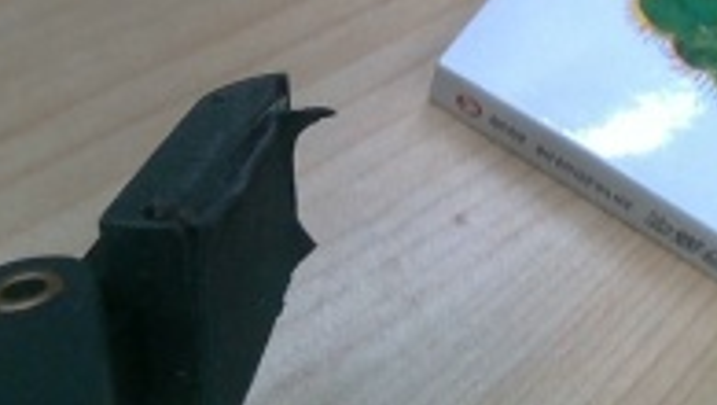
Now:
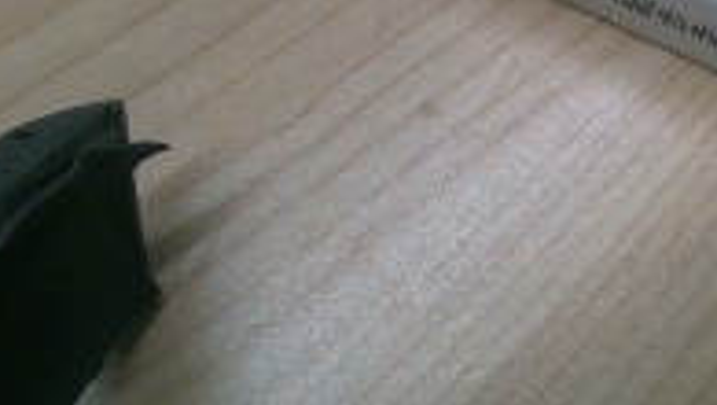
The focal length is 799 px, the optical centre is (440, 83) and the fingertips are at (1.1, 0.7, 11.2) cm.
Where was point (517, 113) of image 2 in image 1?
[511, 230]
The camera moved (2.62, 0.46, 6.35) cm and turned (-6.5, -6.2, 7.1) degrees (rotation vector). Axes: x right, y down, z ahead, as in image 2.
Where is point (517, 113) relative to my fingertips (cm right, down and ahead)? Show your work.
Match in image 1: (511, 230)
Lens distortion: small
Corrected for the turn = (511, 230) rotated by (6.5, 6.2, -7.1) degrees = (610, 124)
Parallax in x = 610 − 517 = 93 px
Pixels from centre = 610 − 440 = 170 px
Depth = (focal length × move right − pixels from centre × move ahead) / parallax = (799 × 2.62 − 170 × 6.35) / 93 = (2093.38 − 1079.5) / 93 = 1013.88 / 93 = 10.9 cm
Right of the camera = (x − centre x) × depth / focal length = (517 − 440) × 10.9 / 799 = 1.1 cm
Down from the camera = (y − centre y) × depth / focal length = (113 − 83) × 10.9 / 799 = 0.4 cm
Offset = (right, down, depth) − fingertips = (1.1, 0.4, 10.9) − (1.1, 0.7, 11.2) = (0.0, -0.3, -0.3) cm
Would the fingertips close on that exact spot? yes
